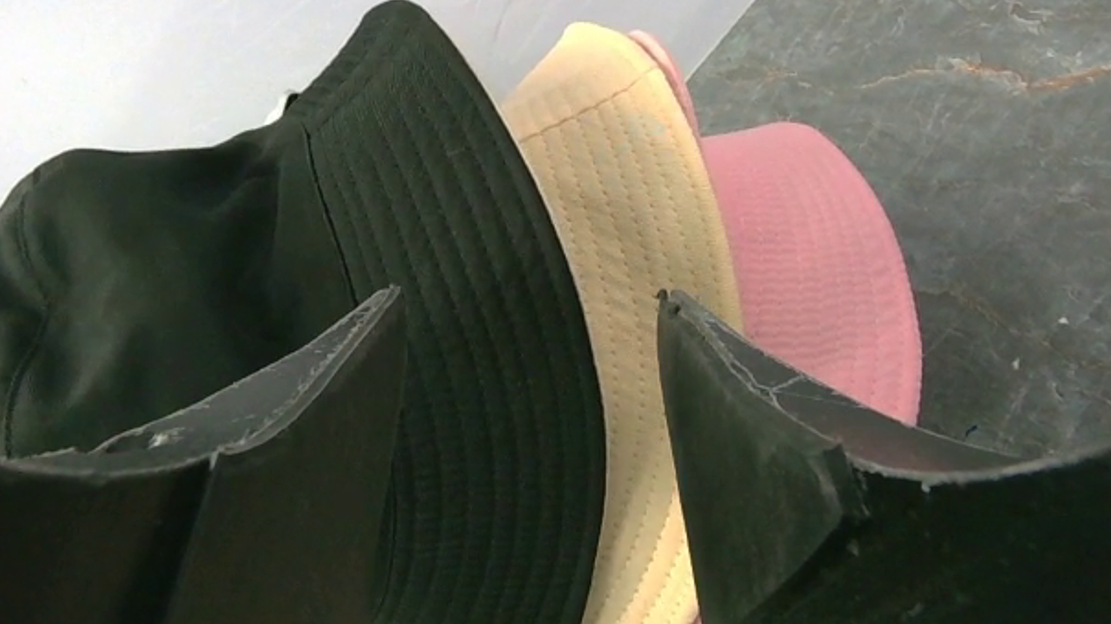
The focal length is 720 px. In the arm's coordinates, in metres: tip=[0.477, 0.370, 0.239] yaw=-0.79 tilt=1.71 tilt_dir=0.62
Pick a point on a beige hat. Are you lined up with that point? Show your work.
Beige hat: pixel (599, 123)
Where the gripper would land if lowered straight down: (1020, 617)
Gap right in the picture ≈ 0.005 m, ignoring height (the point only appears left of the landing spot because of the viewpoint)
Gap up in the picture ≈ 0.093 m
Picture right, in the arm's axes = (cos(yaw), sin(yaw)) = (cos(-0.79), sin(-0.79)) = (0.704, -0.710)
Picture up, in the arm's axes = (-sin(yaw), cos(yaw)) = (0.710, 0.704)
Move = gap right · picture right + gap up · picture up = 0.005 · (0.704, -0.710) + 0.093 · (0.710, 0.704) = (0.070, 0.062) m
New position = tip + move = (0.477, 0.370) + (0.070, 0.062) = (0.547, 0.432) m
Length of the move = √(0.070² + 0.062²) = 0.094 m
Lined up (within 0.02 m)? 0.094 ≥ 0.02, so no
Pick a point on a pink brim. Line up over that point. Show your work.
Pink brim: pixel (827, 305)
Where the gripper would land if lowered straight down: (1020, 617)
Gap right in the picture ≈ 0.022 m, ignoring height (the point only appears left of the landing spot because of the viewpoint)
Gap up in the picture ≈ 0.052 m
Picture right, in the arm's axes = (cos(yaw), sin(yaw)) = (cos(-0.79), sin(-0.79)) = (0.704, -0.710)
Picture up, in the arm's axes = (-sin(yaw), cos(yaw)) = (0.710, 0.704)
Move = gap right · picture right + gap up · picture up = 0.022 · (0.704, -0.710) + 0.052 · (0.710, 0.704) = (0.052, 0.021) m
New position = tip + move = (0.477, 0.370) + (0.052, 0.021) = (0.529, 0.391) m
Length of the move = √(0.052² + 0.021²) = 0.056 m
Lined up to begin with (within 0.02 m)? 0.056 ≥ 0.02, so no
